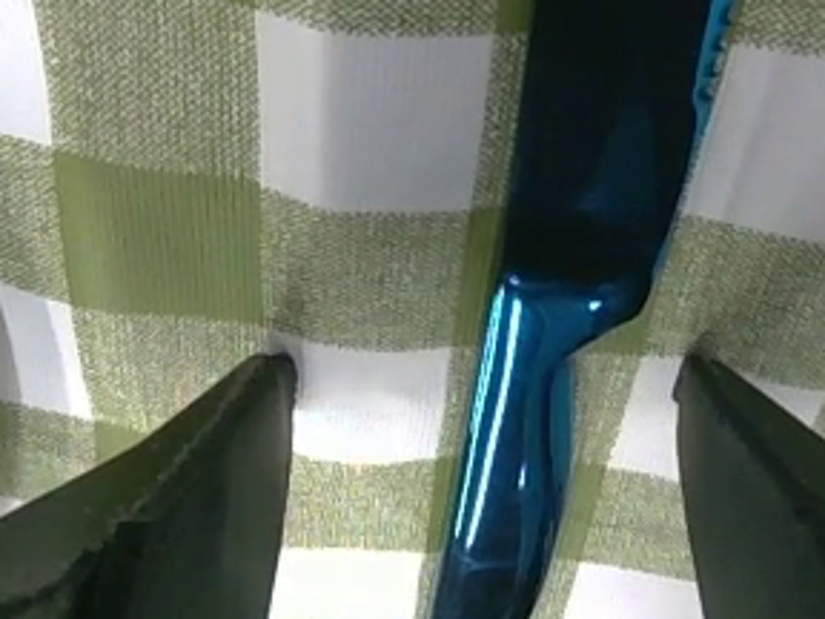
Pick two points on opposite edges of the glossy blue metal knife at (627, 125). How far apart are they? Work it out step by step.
Real span ≈ 2.0 cm
Edge pixels: (521, 106), (701, 138)
Span in pixels = √((701 − 521)² + (138 − 106)²) = 183 px
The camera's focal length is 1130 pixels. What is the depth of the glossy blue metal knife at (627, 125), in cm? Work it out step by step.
Distance from the camera = focal length × real span ÷ span in pixels = 1130 × 2.0 ÷ 183 = 12.3 cm
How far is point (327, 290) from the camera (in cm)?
14.0
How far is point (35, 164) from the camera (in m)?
0.132
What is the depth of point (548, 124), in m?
0.122
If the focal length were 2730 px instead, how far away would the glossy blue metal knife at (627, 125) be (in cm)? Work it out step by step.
Distance from the camera = focal length × real span ÷ span in pixels = 2730 × 2.0 ÷ 183 = 29.8 cm
